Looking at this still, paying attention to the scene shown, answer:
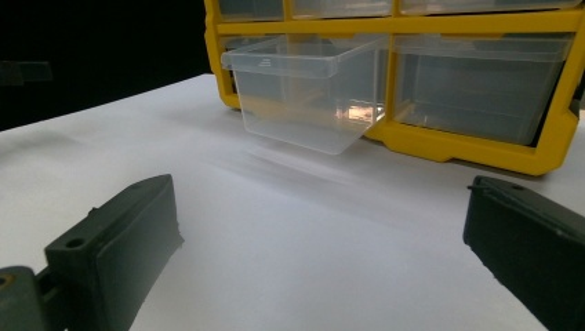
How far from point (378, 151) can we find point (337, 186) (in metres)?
0.075

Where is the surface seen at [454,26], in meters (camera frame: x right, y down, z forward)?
(0.121, -0.103, 0.222)

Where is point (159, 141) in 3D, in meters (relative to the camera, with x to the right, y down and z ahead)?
(-0.163, -0.029, 0.367)

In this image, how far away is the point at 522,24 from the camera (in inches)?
7.77

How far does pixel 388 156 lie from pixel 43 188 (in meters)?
0.335

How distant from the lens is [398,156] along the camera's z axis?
28.6 centimetres

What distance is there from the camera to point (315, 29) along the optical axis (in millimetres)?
300

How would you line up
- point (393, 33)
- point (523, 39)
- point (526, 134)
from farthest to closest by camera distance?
point (393, 33) → point (526, 134) → point (523, 39)

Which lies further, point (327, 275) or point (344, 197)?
point (344, 197)

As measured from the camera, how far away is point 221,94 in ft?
1.433

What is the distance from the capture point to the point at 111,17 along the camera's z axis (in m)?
0.767

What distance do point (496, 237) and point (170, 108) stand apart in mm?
492

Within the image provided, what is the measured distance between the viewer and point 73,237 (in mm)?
59

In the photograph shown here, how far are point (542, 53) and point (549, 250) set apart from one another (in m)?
0.201

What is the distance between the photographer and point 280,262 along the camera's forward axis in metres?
0.185

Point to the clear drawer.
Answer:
(304, 90)

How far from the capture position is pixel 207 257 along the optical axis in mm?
194

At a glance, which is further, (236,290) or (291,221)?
(291,221)
